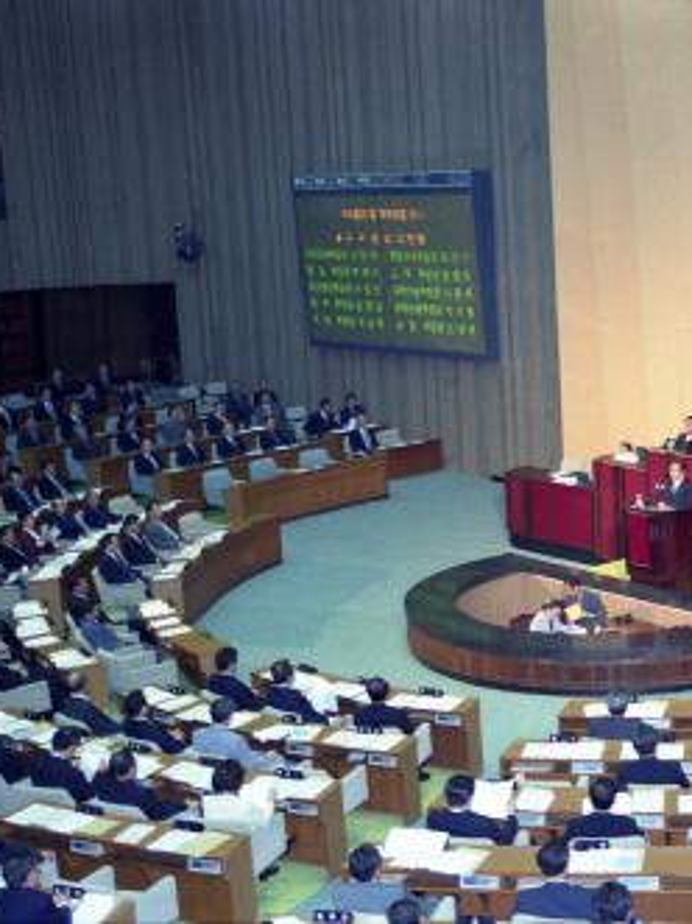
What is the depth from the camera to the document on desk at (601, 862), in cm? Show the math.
Edge pixels: (568, 861), (644, 862)
Physical size across the line of sight ≈ 38.2 cm
Apparent size = √((644 − 568)² + (862 − 861)²) = 76 px
Focal length ≈ 1730 px
Depth = focal length × physical size ÷ apparent size = 1730 × 38.2 ÷ 76 = 869.6 cm
